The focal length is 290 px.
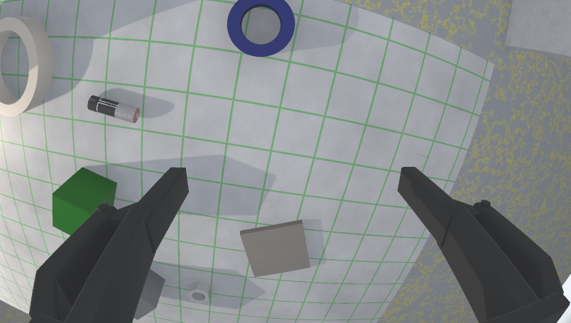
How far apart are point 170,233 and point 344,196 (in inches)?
7.51

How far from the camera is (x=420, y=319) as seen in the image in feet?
6.382

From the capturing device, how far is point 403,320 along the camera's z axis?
1.909 metres

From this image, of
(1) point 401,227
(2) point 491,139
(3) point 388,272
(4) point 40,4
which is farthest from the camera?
(2) point 491,139

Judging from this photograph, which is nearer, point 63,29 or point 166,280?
point 63,29

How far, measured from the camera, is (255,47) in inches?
8.14

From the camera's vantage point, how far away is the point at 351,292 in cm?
35.2

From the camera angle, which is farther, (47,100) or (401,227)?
(401,227)

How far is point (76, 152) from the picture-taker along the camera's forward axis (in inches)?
9.59

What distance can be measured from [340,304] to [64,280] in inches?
14.50

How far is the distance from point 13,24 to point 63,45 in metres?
0.062

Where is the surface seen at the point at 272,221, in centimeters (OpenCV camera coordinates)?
(-1.4, 6.2, 29.3)

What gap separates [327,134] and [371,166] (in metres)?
0.058

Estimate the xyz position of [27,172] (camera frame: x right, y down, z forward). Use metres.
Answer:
(-0.307, 0.013, 0.245)

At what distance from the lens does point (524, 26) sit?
0.959 metres

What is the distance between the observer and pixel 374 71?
240 millimetres

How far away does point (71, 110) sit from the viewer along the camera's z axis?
0.226 metres
